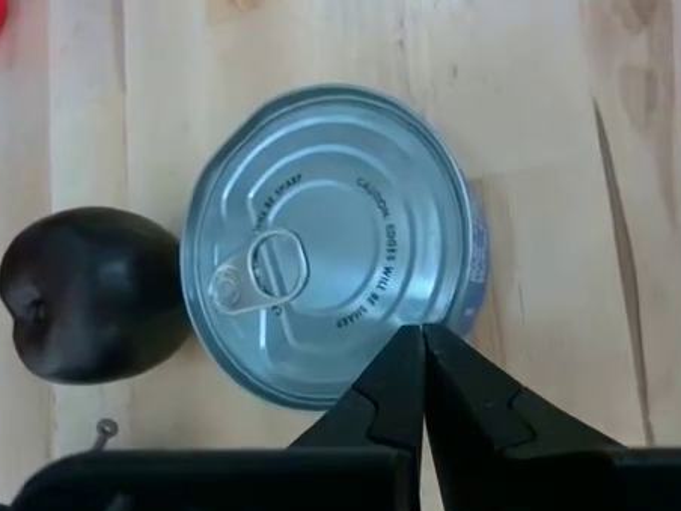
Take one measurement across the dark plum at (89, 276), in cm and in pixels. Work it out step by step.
True span ≈ 5.3 cm
Opposite edges: (79, 209), (106, 382)
Apparent span = √((106 - 79)² + (382 - 209)²) = 175 px
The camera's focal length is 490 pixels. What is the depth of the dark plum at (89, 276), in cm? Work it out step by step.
Depth = focal length × true span / apparent span = 490 × 5.3 / 175 = 14.8 cm
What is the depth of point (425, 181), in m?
0.125
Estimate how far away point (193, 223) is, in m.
0.143
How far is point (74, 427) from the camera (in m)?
0.198
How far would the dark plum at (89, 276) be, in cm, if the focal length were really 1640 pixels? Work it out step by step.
Depth = focal length × true span / apparent span = 1640 × 5.3 / 175 = 49.7 cm
